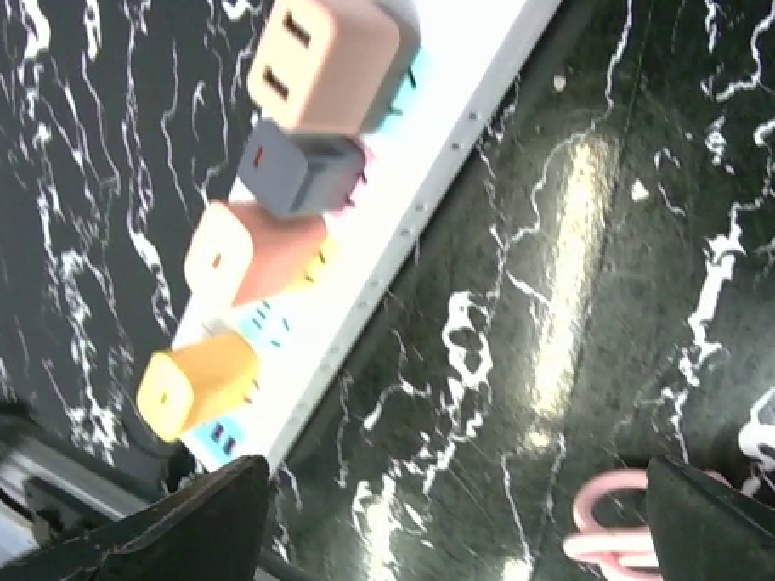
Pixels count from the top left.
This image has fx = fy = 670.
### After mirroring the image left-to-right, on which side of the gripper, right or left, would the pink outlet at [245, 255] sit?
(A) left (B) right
B

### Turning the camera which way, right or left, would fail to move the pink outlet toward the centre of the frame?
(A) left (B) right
B

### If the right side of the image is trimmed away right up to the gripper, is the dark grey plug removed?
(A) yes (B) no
B

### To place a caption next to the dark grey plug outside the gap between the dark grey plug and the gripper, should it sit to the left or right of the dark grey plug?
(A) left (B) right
A

